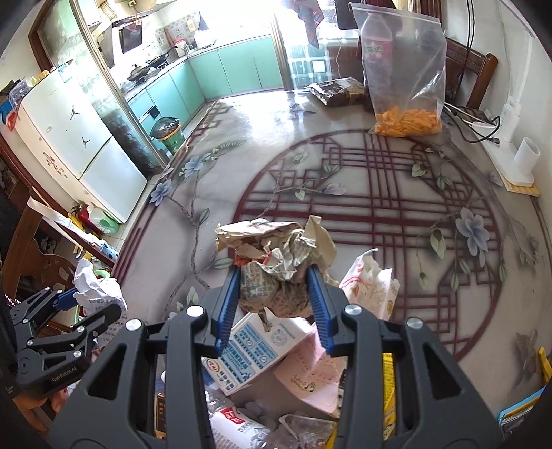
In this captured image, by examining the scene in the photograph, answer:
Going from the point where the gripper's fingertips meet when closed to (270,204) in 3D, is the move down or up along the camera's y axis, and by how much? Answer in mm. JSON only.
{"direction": "up", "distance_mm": 54}

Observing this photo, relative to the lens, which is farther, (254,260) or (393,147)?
(393,147)

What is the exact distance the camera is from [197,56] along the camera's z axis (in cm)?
193.1

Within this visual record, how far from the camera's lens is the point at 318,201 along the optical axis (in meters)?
0.301

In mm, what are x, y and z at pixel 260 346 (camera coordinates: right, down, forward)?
(-13, 115, 162)

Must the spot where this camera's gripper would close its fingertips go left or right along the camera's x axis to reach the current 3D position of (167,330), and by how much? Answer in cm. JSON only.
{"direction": "left", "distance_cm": 4.3}

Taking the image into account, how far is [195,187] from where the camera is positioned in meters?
0.378

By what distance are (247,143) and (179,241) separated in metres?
0.239

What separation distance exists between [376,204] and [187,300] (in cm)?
29.4

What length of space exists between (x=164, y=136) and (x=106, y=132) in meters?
0.581

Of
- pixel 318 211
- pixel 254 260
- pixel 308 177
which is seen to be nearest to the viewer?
pixel 254 260

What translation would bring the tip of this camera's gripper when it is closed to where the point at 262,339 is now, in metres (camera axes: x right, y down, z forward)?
(-0.012, 0.072, 0.035)

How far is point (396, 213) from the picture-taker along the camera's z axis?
0.260 metres

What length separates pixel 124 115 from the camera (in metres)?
1.259

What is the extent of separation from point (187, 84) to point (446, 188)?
277.3cm

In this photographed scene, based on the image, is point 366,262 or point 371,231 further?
point 371,231

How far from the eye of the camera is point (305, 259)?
120mm

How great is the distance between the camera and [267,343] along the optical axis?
6.34 inches

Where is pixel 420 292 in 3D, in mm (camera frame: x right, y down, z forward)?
(172, 89, 196)

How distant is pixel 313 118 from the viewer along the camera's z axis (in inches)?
16.81

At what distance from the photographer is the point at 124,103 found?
1.155m

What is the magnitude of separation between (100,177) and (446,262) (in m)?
1.923

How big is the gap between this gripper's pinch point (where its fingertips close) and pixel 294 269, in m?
0.016

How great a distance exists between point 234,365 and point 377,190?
0.952ft

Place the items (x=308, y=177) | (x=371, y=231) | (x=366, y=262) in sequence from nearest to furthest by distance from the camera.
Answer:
1. (x=366, y=262)
2. (x=371, y=231)
3. (x=308, y=177)

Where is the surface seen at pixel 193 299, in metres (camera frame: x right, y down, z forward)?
(-0.109, 0.111, 0.254)

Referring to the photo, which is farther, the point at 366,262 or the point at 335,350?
the point at 366,262
